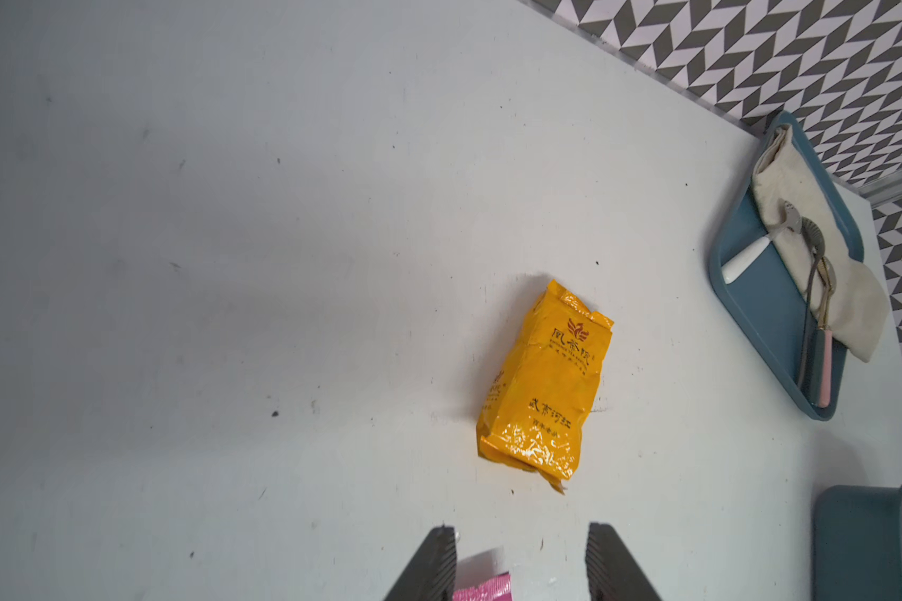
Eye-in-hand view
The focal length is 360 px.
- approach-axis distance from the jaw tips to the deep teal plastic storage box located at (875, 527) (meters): 0.132
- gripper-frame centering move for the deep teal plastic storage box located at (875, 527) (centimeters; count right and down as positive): (33.1, 19.7)
